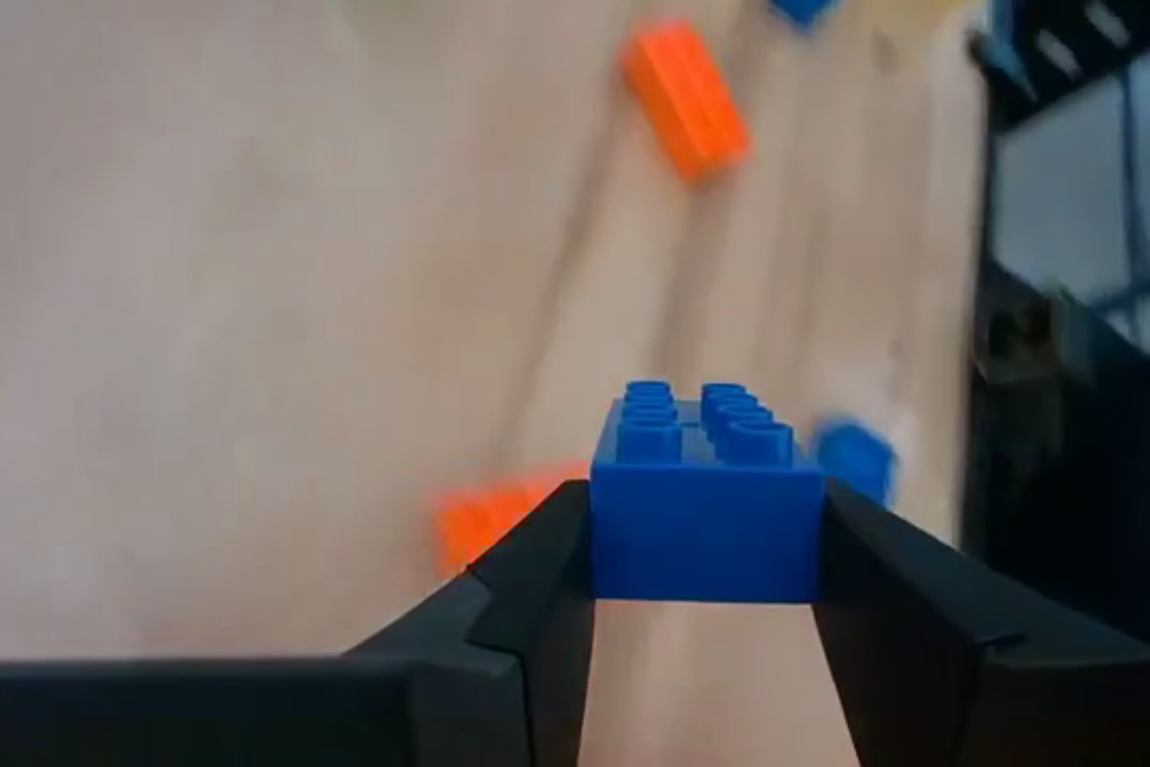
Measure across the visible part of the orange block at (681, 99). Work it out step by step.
Physical size ≈ 3.8 cm
Edge pixels: (650, 117), (723, 77)
Size in pixels = √((723 - 650)² + (117 - 77)²) = 83 px
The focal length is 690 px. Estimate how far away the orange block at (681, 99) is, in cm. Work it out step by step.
Depth = focal length · physical size / size in pixels = 690 · 3.8 / 83 = 31.6 cm
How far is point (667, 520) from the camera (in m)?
0.09
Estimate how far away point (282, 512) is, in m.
0.21
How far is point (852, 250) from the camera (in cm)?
35.6
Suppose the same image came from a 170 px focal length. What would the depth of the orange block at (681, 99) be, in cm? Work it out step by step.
Depth = focal length · physical size / size in pixels = 170 · 3.8 / 83 = 7.8 cm
